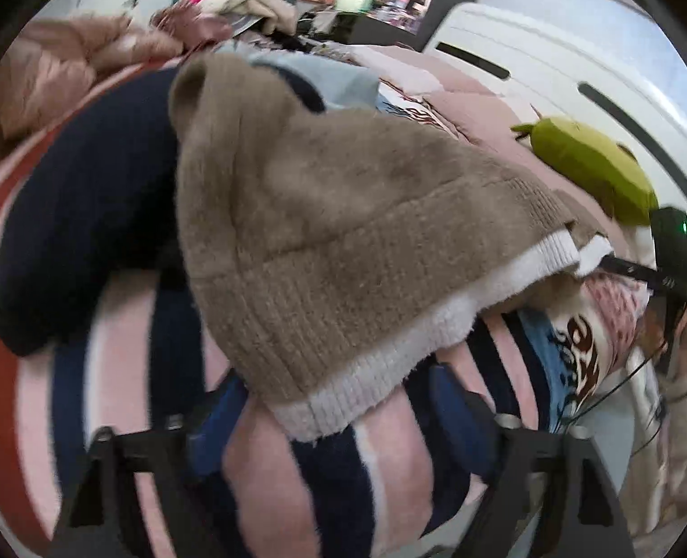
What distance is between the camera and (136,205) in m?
0.10

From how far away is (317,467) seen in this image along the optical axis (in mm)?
113

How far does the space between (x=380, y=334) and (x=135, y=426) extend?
5.08 inches

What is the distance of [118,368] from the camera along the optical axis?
0.337 ft

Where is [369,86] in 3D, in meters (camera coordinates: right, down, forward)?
(0.033, -0.251, 0.294)

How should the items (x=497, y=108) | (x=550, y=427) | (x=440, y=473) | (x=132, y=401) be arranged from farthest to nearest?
(x=497, y=108) → (x=550, y=427) → (x=440, y=473) → (x=132, y=401)

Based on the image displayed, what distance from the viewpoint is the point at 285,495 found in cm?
9.9

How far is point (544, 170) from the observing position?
41.7cm

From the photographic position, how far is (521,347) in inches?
8.15

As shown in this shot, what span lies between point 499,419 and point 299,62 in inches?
15.42

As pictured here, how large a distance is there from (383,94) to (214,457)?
32.76 inches

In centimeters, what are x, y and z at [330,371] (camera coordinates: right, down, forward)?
(-0.5, 3.9, 11.3)

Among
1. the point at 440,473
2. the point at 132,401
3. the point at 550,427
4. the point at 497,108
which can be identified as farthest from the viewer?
the point at 497,108

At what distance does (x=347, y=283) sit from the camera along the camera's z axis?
0.12 meters

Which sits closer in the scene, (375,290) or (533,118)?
(375,290)

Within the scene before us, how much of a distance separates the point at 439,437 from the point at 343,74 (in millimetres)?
393

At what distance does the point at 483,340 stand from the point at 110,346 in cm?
25.7

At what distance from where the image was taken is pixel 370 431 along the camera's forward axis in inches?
5.19

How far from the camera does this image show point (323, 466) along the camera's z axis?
11.4 cm

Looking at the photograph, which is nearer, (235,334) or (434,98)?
(235,334)

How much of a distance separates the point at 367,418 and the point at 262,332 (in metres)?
0.08

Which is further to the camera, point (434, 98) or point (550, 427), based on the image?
point (434, 98)

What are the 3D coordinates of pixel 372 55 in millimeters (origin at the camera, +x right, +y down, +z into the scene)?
(119, -905, 837)
